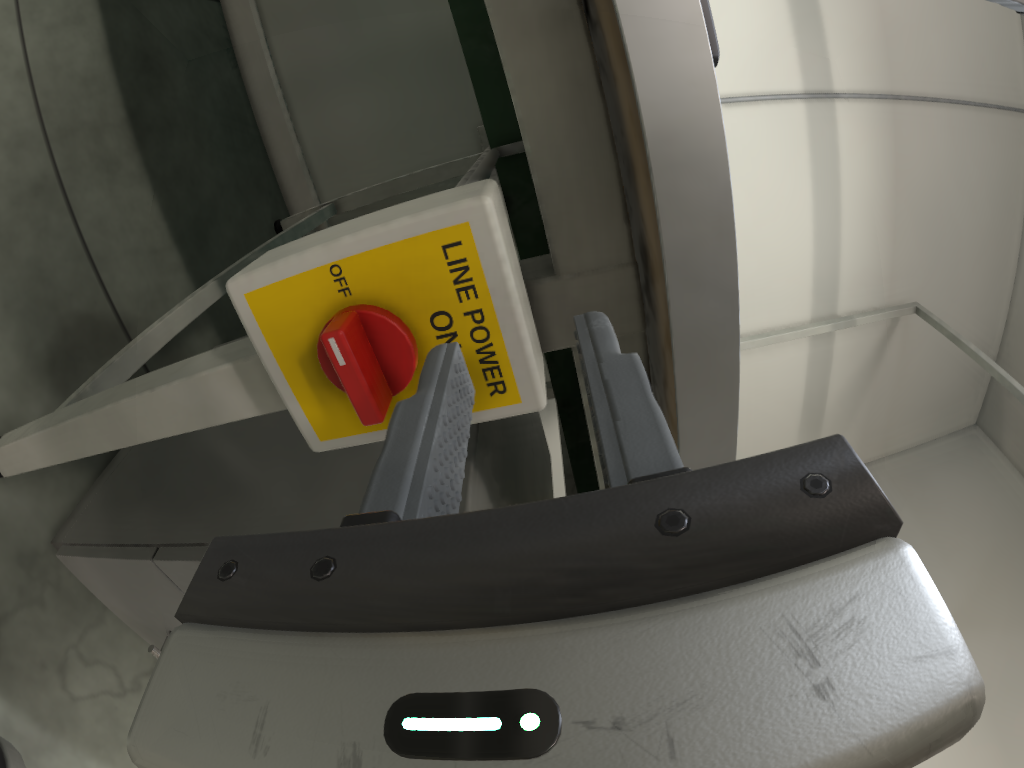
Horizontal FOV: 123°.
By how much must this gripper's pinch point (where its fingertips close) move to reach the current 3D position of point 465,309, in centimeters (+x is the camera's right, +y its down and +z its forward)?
(-2.1, -1.9, 2.8)

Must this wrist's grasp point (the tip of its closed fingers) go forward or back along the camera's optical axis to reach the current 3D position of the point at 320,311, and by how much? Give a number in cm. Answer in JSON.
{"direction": "forward", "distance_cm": 2.8}

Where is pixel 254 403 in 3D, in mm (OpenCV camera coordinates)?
(-157, 12, 264)

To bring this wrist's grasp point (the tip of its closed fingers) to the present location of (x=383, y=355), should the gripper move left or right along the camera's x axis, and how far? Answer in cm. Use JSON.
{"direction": "left", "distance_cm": 5.4}

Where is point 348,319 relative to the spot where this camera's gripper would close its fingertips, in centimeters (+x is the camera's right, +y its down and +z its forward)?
(-6.3, -1.4, 1.5)

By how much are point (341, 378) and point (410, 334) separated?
32mm

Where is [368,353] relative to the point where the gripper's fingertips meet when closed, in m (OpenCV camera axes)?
(-0.058, -0.002, 0.025)

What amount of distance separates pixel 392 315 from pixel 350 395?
35 mm

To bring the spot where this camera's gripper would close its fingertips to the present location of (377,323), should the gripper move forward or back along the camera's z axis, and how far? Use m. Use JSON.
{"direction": "forward", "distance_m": 0.024}

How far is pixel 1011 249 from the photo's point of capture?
1135 mm

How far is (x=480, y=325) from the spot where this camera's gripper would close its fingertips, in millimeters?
38

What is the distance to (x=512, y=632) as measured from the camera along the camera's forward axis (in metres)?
0.050

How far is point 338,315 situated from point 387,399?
3.9 centimetres

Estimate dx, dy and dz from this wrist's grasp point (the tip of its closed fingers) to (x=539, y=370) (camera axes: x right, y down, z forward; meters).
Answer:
(0.008, 0.004, 0.049)

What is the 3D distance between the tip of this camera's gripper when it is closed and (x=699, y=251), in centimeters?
7.6

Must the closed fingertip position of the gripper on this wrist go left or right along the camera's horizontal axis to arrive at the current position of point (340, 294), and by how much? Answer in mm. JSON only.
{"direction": "left", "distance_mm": 70}

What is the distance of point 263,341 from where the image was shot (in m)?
0.189

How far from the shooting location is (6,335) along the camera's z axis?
0.377 meters

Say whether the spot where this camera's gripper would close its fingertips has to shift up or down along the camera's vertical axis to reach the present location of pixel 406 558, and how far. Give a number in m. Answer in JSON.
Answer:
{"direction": "down", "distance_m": 0.034}

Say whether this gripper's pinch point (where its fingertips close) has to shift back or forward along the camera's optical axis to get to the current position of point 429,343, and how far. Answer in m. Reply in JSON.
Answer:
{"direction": "forward", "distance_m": 0.036}
